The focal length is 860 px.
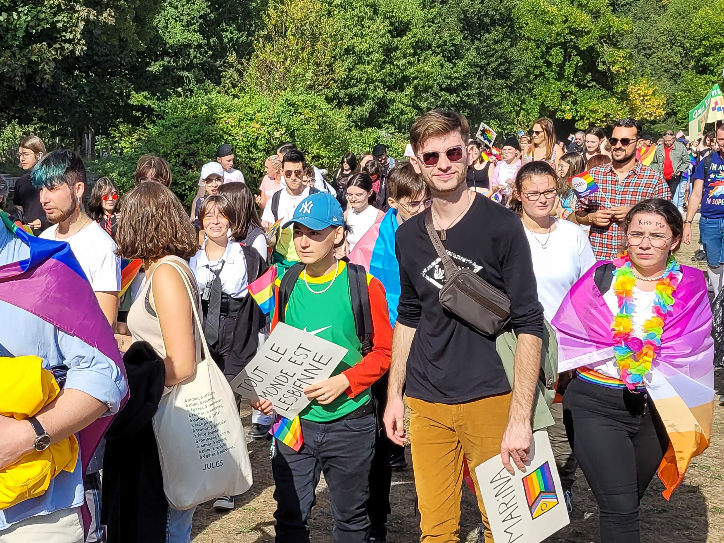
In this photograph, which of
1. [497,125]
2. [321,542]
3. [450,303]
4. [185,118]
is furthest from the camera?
[497,125]

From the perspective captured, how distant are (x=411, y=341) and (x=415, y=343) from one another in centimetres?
11

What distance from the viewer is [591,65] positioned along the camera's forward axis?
60.5m

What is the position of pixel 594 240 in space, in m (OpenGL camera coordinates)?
(1.94, 0.26, -7.31)

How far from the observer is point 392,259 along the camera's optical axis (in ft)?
18.1

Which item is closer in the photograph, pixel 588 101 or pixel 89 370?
pixel 89 370

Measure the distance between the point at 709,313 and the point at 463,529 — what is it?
2038mm

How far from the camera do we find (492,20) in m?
50.1

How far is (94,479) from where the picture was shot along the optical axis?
3.34m

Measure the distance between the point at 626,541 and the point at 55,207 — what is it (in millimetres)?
3294

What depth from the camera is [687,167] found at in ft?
63.9

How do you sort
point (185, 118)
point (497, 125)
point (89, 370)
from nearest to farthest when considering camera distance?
point (89, 370)
point (185, 118)
point (497, 125)

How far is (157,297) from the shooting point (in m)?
3.66

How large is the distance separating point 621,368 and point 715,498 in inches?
92.5

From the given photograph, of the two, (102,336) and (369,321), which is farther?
(369,321)

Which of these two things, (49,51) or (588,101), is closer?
(49,51)

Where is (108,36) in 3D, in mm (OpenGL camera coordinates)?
(-5915, 5495, -19806)

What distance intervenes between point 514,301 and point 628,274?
3.31 feet

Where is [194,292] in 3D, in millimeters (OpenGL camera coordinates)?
(-736, -91, -3745)

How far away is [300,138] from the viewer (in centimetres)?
1892

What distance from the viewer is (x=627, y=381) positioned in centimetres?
408

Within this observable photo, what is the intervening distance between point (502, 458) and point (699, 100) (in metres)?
66.5

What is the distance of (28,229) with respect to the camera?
702cm
